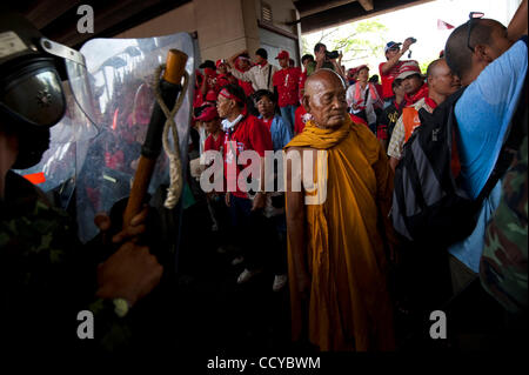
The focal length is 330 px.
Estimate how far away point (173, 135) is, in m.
0.882
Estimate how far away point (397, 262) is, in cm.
154.3
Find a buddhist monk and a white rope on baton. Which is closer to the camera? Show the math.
Buddhist monk: pixel (339, 227), depth ≈ 143.4 cm
White rope on baton: pixel (174, 131), depth ≈ 87.8 cm
Compare the depths: 87.8 < 143.4
Answer: white rope on baton
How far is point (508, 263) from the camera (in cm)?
79.9
